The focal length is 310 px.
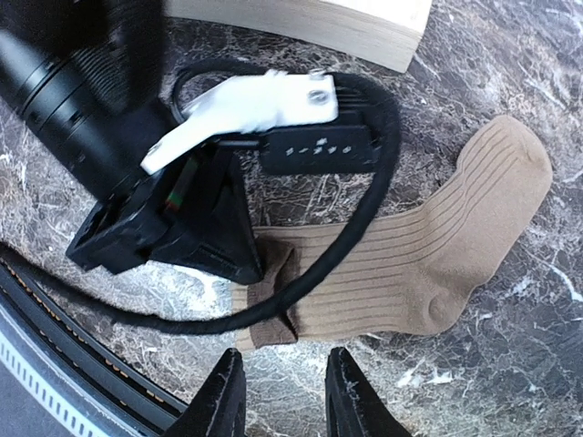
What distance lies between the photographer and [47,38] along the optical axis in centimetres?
6.3

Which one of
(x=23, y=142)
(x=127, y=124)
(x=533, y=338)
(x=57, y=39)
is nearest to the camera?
(x=57, y=39)

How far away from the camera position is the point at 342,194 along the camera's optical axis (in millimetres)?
203

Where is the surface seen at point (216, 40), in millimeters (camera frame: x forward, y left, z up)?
(223, 55, 146)

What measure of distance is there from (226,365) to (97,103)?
102 mm

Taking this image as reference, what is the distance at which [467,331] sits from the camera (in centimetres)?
18.6

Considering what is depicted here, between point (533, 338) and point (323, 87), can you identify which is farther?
point (533, 338)

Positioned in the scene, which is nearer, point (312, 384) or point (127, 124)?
point (127, 124)

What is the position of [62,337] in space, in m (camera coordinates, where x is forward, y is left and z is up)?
(0.220, 0.200, -0.108)

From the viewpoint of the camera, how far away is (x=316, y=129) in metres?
0.10

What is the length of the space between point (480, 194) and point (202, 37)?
24.6 cm

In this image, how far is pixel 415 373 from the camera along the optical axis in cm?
18.8

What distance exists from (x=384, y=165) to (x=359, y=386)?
0.07m

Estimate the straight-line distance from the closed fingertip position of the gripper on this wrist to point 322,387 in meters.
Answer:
0.12

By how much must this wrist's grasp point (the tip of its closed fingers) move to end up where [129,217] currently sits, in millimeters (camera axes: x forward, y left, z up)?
(3, 52, 52)

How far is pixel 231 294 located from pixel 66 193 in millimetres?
174

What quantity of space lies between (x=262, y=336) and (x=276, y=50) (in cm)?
20.8

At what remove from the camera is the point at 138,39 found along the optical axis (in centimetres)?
8.6

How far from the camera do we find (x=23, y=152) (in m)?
0.24

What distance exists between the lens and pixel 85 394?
212 mm

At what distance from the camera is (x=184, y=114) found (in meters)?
0.12

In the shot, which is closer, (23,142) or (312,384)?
(312,384)

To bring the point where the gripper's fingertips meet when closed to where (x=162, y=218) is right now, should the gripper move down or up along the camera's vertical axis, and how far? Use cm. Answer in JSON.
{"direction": "up", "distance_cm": 5.2}

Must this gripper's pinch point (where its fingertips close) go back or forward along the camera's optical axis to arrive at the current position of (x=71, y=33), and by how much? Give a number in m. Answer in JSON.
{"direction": "back", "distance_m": 0.027}

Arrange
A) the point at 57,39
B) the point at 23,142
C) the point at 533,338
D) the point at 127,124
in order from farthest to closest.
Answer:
the point at 23,142
the point at 533,338
the point at 127,124
the point at 57,39

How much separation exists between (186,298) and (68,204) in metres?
0.14

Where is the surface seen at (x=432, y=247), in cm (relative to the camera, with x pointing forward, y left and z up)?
(19.2, -10.0, -1.9)
